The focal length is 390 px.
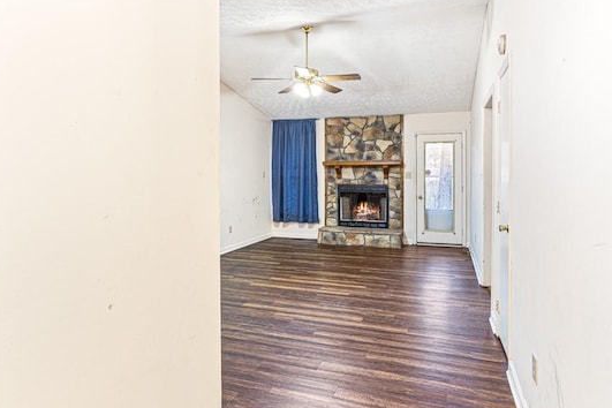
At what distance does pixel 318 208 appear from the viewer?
743 cm

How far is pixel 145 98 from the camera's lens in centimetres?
89

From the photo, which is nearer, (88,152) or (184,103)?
(88,152)

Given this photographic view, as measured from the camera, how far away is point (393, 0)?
11.1 ft

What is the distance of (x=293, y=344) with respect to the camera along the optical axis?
9.05 feet

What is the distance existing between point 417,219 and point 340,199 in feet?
4.87

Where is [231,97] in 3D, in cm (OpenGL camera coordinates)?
(-121, 173, -627)

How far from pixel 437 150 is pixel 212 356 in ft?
20.4

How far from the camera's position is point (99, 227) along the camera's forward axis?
79cm

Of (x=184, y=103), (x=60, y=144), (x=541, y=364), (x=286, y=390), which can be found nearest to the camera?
(x=60, y=144)

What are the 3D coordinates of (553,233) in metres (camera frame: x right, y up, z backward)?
(0.95, -0.11, -1.45)

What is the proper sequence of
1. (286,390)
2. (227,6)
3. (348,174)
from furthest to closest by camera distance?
(348,174) → (227,6) → (286,390)

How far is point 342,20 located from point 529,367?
11.2 feet

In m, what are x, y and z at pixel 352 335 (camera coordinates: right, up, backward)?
(0.35, -0.98, -2.87)

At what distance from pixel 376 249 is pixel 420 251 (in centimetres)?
70

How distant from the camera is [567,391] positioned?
50.3 inches

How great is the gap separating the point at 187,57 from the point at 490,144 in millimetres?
3384

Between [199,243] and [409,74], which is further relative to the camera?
[409,74]

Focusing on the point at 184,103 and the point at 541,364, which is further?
the point at 541,364

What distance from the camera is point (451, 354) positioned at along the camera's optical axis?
8.32ft

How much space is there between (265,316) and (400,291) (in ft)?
4.87

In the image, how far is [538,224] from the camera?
166 cm

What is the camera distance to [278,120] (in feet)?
25.0
